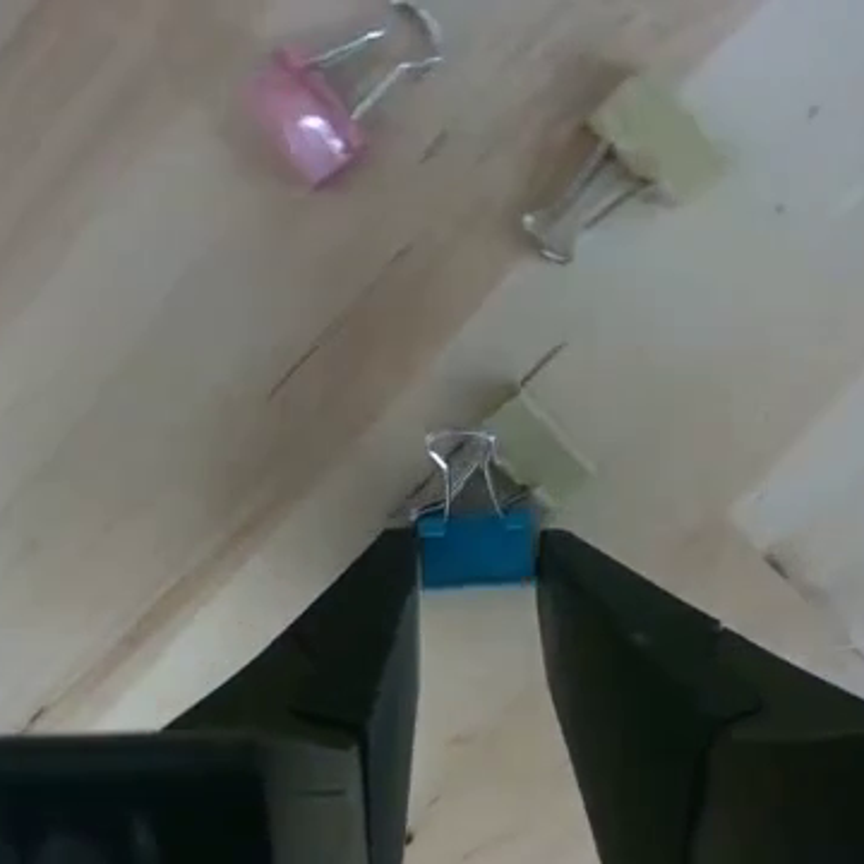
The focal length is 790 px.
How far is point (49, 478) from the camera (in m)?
0.102
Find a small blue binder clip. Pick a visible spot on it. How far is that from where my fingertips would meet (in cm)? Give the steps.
Where the fingertips would meet: pixel (495, 566), depth ≈ 10.9 cm
Small blue binder clip: pixel (476, 529), depth ≈ 10.3 cm
Ahead = object depth - fingertip depth = 10.3 - 10.9 = -0.6 cm
Right of the fingertips ≈ -0.3 cm
Down from the fingertips ≈ -0.6 cm
Total distance = √(ahead² + right² + down²) = √((-0.6)² + (-0.3)² + (-0.6)²) = 0.9 cm
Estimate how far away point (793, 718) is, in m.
0.060
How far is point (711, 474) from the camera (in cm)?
10.9
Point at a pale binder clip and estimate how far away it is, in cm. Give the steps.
Position in the image: (651, 159)
Edge pixels: (539, 251), (687, 114)
Apparent span = √((687 - 539)² + (251 - 114)²) = 202 px
True span ≈ 2.5 cm
Distance from the camera = focal length × true span / apparent span = 790 × 2.5 / 202 = 9.8 cm
